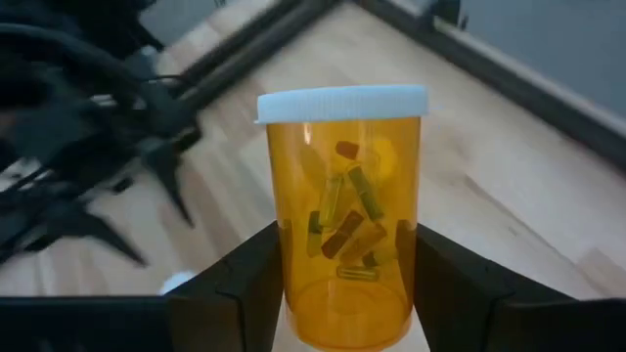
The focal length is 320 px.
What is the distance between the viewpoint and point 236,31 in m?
0.49

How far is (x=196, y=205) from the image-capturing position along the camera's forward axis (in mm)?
394

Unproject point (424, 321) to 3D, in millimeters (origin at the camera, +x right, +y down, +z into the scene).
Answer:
(30, 39, 86)

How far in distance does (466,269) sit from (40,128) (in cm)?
27.9

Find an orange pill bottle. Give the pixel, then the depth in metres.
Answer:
[342, 215], 0.078 metres

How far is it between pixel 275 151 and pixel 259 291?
0.115 ft

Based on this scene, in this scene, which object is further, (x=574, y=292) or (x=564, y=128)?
(x=564, y=128)

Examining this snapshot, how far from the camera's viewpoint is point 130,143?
264mm

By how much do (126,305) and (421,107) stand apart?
70mm

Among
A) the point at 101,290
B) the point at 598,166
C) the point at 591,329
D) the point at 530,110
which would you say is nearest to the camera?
the point at 591,329

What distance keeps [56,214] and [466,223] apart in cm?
34.5

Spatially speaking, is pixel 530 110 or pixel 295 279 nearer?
pixel 295 279

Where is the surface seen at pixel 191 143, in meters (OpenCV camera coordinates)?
(-0.123, -0.036, 0.317)

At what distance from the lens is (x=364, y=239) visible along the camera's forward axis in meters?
0.08

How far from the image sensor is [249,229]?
359mm

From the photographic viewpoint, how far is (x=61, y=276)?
1.333 feet

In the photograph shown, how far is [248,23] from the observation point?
19.21 inches

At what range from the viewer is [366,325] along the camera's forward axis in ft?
0.27
